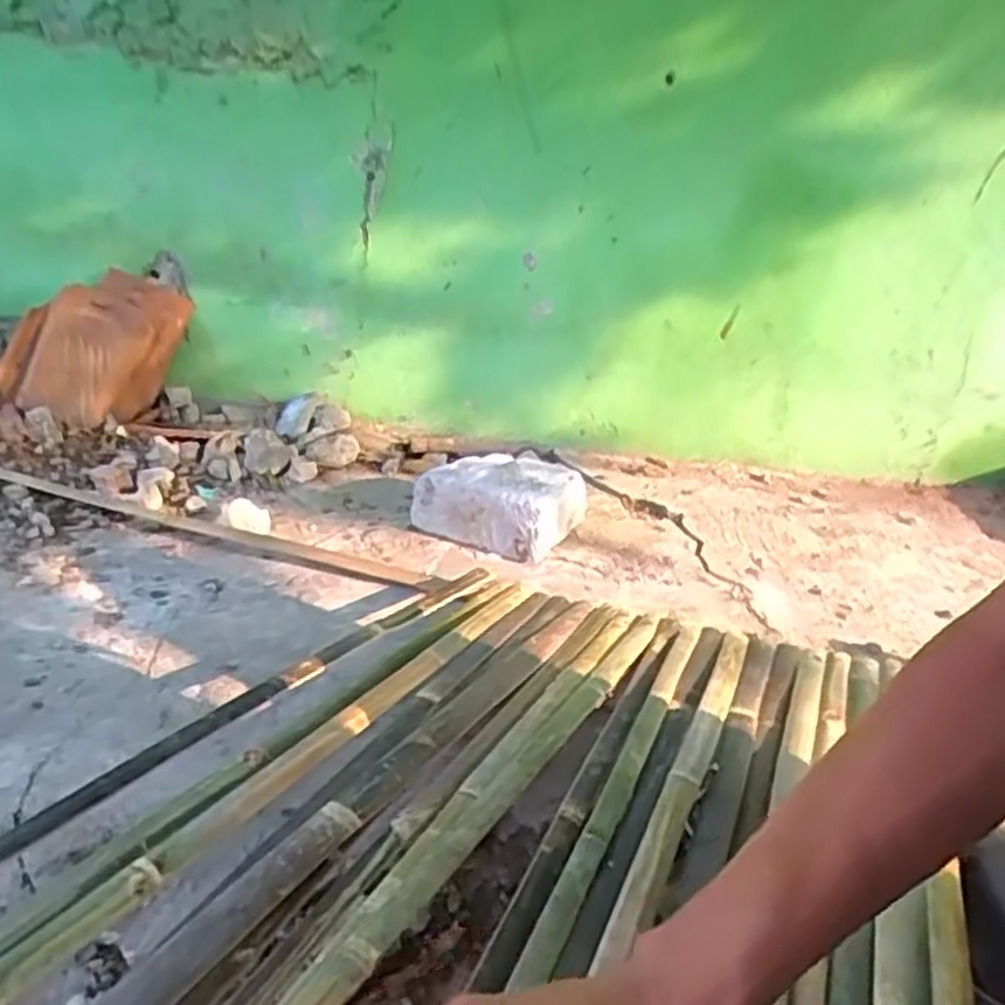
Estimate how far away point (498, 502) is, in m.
1.270
